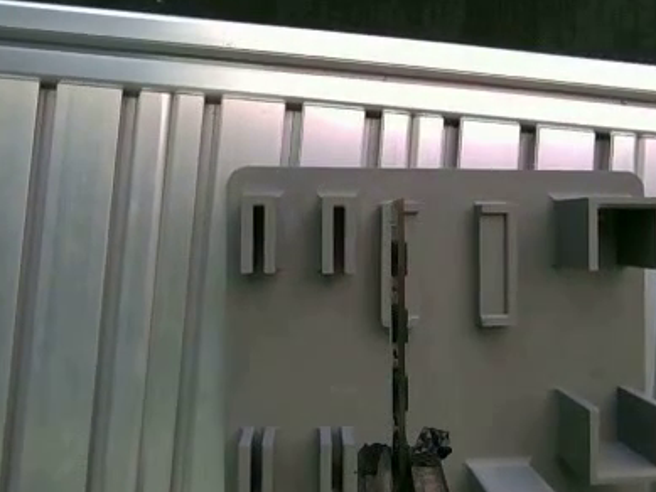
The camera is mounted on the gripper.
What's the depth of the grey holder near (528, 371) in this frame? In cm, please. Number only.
33.0
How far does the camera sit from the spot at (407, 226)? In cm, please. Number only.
31.6
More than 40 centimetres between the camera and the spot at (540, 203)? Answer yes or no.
No
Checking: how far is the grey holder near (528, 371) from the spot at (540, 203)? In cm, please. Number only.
8.3
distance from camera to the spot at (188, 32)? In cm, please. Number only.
32.2
